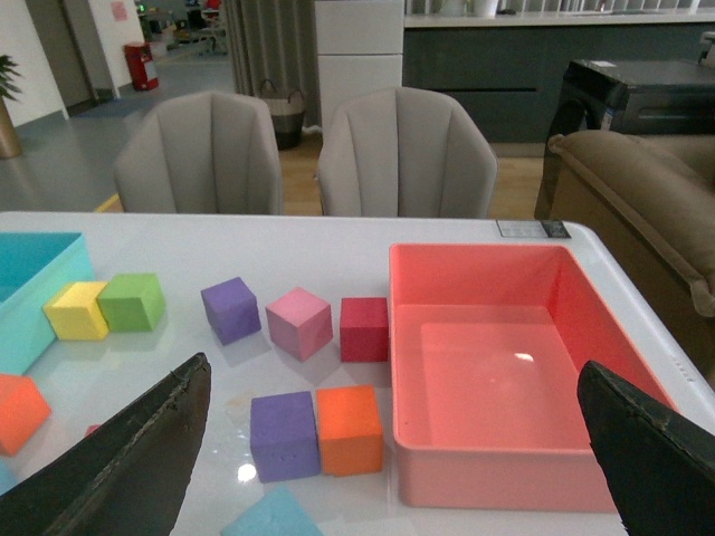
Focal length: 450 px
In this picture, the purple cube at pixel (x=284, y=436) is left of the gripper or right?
Left

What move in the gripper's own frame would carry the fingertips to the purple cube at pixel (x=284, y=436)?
7.8 cm left; 27.2 cm down; 20.8 cm forward

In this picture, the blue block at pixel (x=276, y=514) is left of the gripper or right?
Left

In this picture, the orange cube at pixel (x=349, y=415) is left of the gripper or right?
Left

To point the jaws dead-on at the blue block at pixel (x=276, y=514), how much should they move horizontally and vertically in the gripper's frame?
7.9 cm left; 30.3 cm down

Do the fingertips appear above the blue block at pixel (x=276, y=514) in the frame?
Yes

